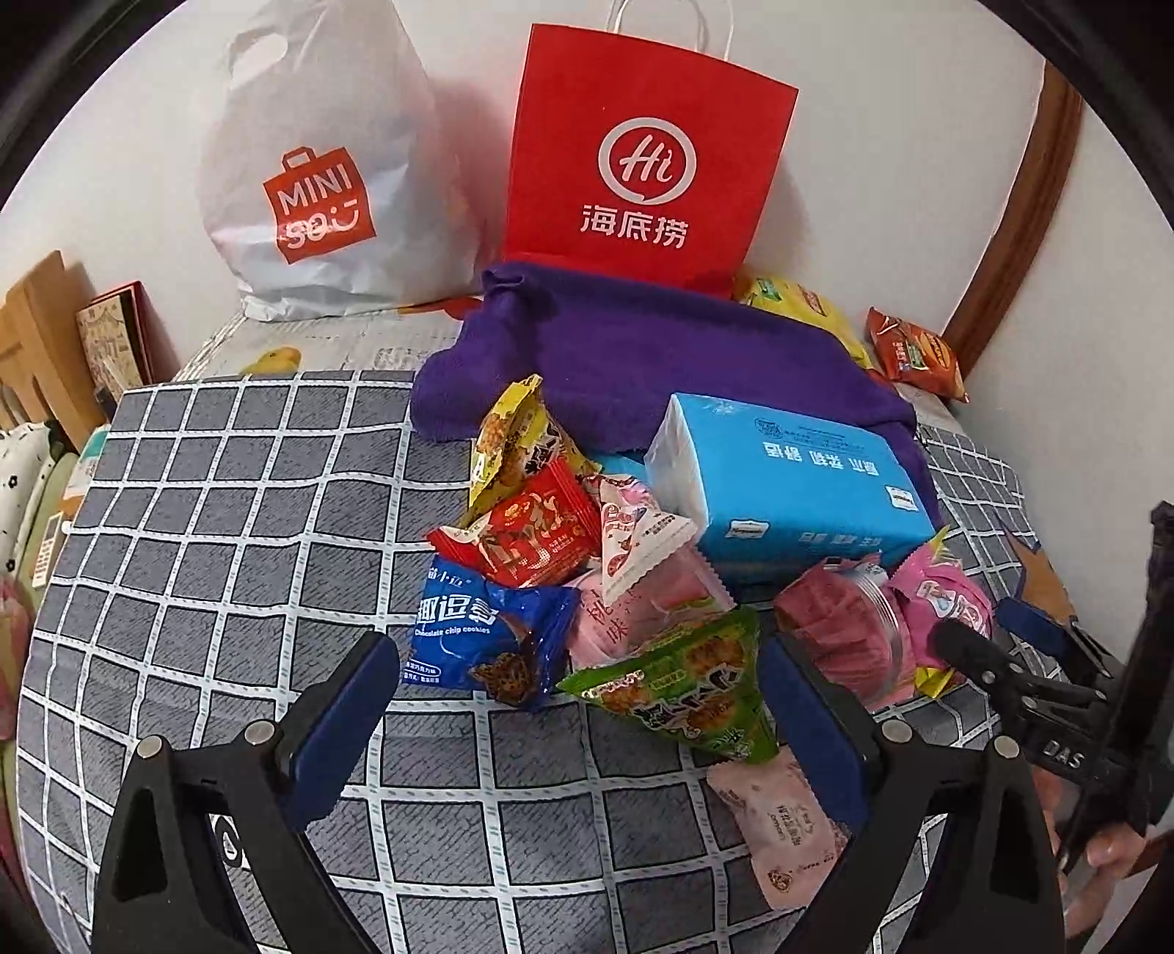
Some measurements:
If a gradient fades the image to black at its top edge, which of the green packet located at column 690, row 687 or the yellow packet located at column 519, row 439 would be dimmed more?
The yellow packet.
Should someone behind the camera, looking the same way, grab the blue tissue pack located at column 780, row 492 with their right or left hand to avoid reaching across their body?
Right.
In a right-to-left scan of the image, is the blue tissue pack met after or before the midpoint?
Before.
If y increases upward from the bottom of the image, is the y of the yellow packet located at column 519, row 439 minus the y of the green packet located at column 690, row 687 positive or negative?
Positive.
